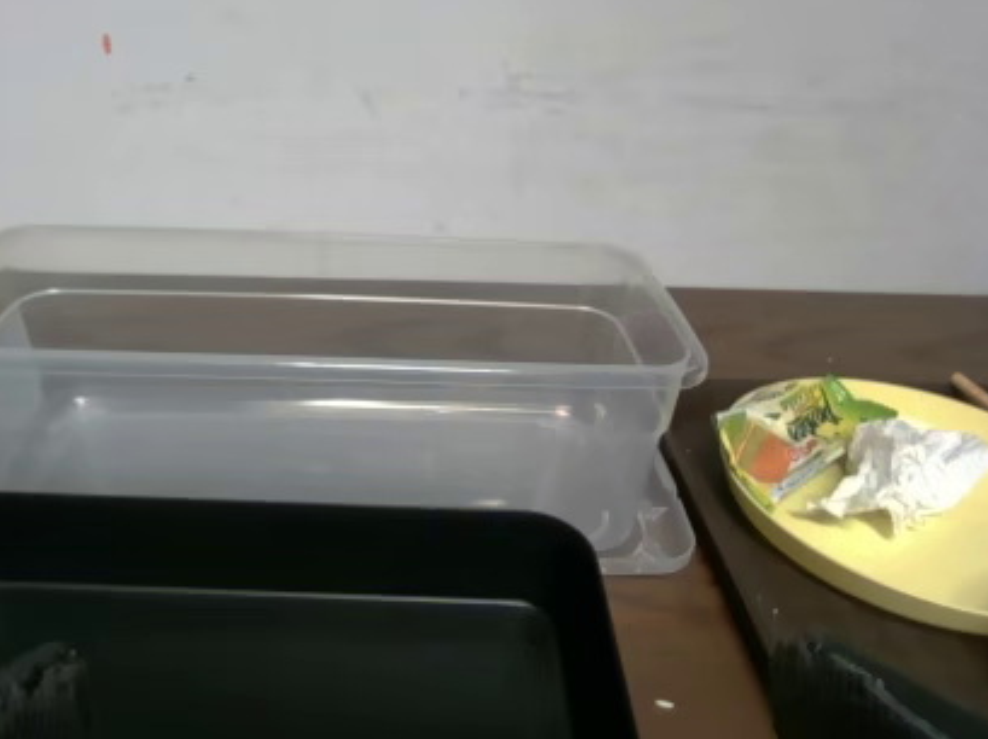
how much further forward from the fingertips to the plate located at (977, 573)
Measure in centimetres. 20.7 cm
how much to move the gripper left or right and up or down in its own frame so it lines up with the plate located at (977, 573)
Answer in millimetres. right by 246 mm, down by 148 mm
